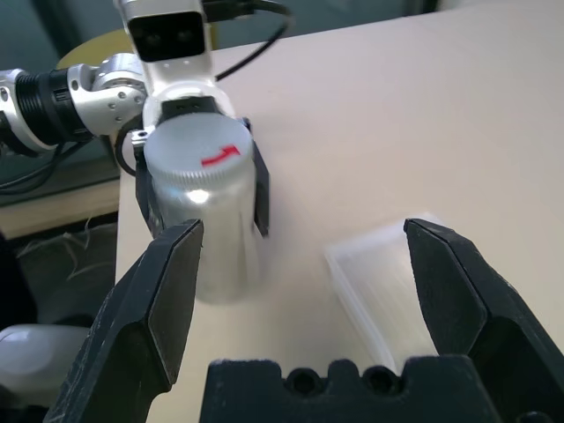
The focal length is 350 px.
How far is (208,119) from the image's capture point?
0.184m

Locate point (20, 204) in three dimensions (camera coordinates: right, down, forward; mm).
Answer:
(-785, -21, 1053)

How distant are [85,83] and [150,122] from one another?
7.1 cm

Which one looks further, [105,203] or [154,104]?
[105,203]

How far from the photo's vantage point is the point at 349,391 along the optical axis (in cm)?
5.7

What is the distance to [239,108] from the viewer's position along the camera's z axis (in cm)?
49.7

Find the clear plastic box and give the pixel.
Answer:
(388, 274)

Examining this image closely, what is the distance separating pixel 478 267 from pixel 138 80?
0.814 ft

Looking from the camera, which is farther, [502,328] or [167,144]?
[167,144]

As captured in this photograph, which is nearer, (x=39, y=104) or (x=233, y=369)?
(x=233, y=369)

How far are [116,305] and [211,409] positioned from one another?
37mm

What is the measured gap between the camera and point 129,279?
8.7cm

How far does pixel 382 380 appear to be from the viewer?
6.1 centimetres

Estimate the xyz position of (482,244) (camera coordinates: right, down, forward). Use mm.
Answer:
(178, 28, 297)

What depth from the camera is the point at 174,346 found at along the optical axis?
92 millimetres

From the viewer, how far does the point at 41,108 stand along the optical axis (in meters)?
0.248

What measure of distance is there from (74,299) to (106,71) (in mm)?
910

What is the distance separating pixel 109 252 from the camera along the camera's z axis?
1073 mm
